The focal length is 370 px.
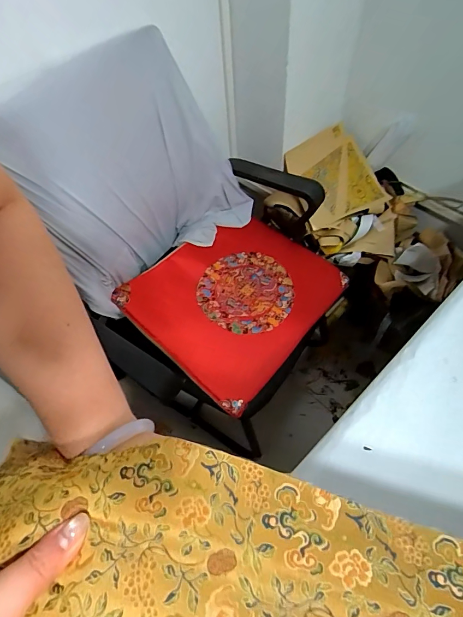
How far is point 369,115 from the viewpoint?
95.2 cm

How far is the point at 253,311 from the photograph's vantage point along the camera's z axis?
2.735ft

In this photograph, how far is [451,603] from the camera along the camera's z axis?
0.660 ft

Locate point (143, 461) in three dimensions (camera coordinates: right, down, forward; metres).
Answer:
(-0.058, 0.101, 0.245)

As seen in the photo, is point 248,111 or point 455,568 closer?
point 455,568

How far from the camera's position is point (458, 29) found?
63.3 centimetres

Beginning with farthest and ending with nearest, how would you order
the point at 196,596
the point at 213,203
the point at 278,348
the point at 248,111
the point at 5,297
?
the point at 248,111 → the point at 213,203 → the point at 278,348 → the point at 5,297 → the point at 196,596

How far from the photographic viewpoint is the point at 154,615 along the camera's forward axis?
20.2cm

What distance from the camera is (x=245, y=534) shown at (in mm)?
220

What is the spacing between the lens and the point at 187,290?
873 mm

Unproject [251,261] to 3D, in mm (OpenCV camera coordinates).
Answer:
(50, -115, 914)

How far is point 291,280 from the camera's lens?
2.872 ft

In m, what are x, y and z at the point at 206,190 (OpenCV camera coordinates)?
(-0.063, -0.290, 0.916)

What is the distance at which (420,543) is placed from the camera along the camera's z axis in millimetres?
223

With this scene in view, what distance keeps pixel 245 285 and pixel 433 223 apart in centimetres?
57.6

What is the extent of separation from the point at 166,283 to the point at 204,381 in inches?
10.32

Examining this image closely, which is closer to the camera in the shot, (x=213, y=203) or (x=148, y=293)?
(x=148, y=293)

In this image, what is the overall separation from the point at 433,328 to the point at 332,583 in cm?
36.9

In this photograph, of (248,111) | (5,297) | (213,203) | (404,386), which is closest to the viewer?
(5,297)

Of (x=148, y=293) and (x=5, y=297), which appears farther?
(x=148, y=293)

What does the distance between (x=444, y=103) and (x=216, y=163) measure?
0.542 m

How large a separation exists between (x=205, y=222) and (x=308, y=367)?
57.8cm

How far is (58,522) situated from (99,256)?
0.586m
